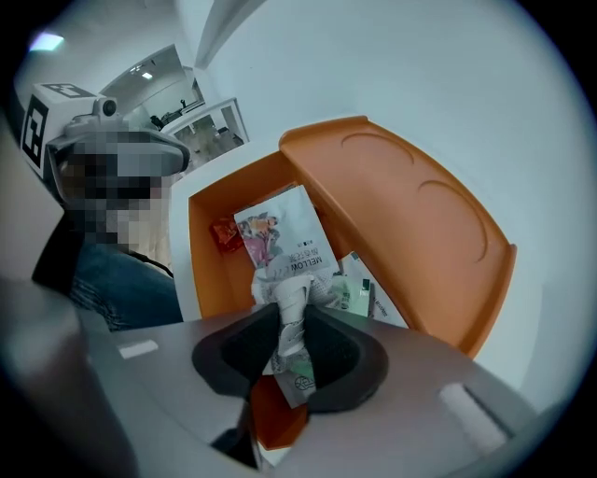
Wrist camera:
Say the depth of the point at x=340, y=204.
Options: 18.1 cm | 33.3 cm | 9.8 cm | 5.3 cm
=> 9.8 cm
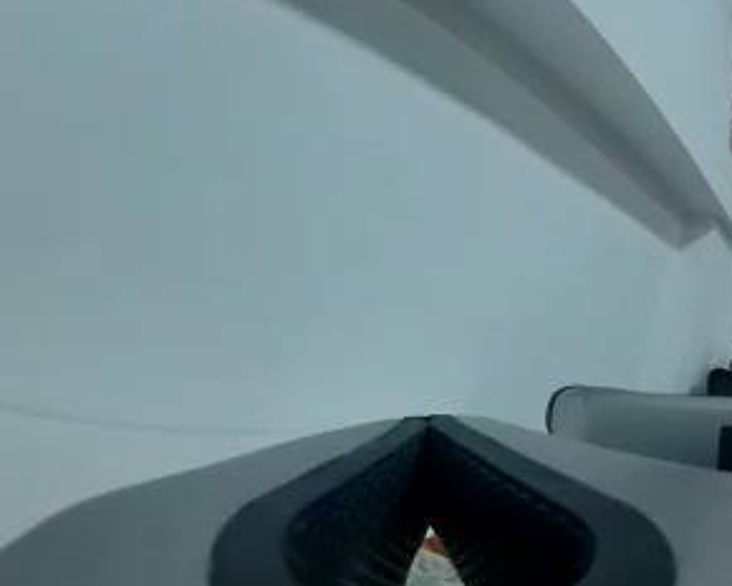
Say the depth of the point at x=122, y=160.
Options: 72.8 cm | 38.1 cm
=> 38.1 cm
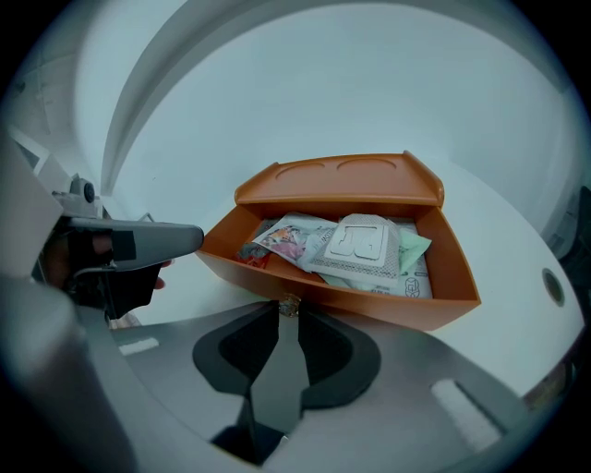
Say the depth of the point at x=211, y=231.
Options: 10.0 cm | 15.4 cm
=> 15.4 cm
